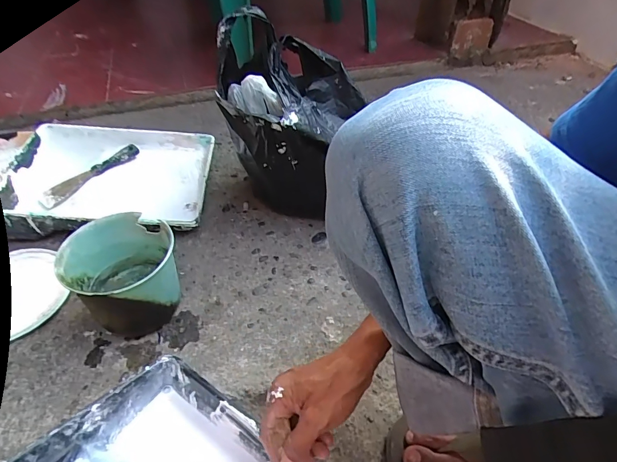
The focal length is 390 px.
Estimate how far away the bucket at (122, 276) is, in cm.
53.9
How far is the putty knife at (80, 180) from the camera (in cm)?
78.3
